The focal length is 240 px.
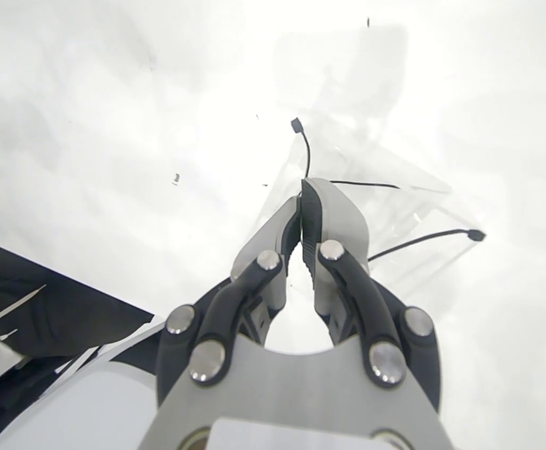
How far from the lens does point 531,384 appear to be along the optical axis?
0.578 feet

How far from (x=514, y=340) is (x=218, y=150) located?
24.9 cm

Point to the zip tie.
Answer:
(307,155)

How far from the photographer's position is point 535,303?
14.1 cm

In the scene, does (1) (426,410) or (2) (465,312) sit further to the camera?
(2) (465,312)

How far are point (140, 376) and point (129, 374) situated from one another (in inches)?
0.53

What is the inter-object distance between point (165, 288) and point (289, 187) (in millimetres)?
204

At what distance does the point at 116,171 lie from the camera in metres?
0.22

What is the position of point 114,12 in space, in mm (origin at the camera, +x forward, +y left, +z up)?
(141, 96, 131)

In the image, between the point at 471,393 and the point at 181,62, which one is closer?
the point at 181,62

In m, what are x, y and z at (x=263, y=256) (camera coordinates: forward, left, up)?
(0.087, 0.003, -0.010)

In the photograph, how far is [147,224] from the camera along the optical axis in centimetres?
24.2

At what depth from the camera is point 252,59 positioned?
126mm

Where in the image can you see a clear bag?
[409, 207]

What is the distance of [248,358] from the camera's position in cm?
6.7

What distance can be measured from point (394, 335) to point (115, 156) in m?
0.23

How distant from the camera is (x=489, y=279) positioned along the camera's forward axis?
0.14 m

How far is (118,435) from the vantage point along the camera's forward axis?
33.2 cm

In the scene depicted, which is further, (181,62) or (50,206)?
(50,206)
